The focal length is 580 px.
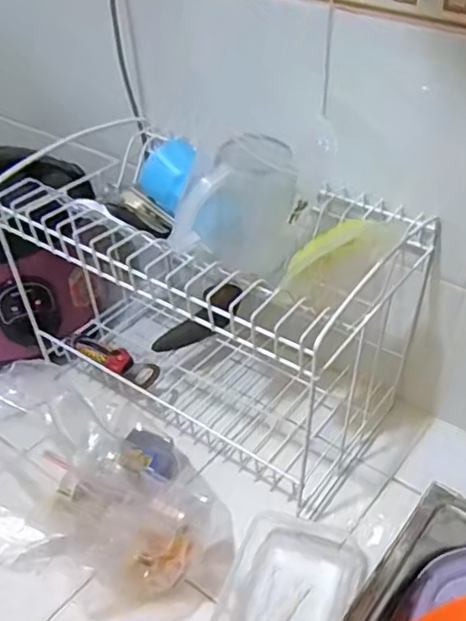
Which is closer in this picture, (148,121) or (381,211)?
(381,211)

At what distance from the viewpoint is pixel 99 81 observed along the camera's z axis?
3.743 ft

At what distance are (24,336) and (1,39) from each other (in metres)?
0.484

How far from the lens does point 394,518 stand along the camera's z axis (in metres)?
0.642

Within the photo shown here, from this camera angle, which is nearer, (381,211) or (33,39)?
(381,211)

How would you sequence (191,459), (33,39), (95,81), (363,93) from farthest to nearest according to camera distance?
1. (95,81)
2. (33,39)
3. (191,459)
4. (363,93)

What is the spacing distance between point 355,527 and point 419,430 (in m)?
0.189

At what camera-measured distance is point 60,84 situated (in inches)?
43.53

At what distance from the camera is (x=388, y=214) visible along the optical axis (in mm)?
621

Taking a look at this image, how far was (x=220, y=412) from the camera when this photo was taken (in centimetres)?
80.1

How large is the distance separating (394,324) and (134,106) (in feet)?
1.451

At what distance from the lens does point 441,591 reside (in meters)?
0.632

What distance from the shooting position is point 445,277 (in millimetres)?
642

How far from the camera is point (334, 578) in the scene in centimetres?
60.6

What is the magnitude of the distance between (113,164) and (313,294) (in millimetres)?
354

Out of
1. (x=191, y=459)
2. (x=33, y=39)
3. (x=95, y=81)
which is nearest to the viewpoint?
(x=191, y=459)

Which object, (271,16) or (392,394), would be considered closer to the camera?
(271,16)

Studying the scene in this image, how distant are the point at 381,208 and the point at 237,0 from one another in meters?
0.259

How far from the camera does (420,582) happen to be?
615 mm

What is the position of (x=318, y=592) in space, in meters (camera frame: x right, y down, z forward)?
(0.093, 0.307, 0.595)

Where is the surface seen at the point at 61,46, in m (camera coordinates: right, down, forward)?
(-0.278, -0.433, 1.056)

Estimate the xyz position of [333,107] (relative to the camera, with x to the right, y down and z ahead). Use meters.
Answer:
(0.110, -0.214, 0.632)

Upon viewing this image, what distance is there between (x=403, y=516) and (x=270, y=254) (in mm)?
346
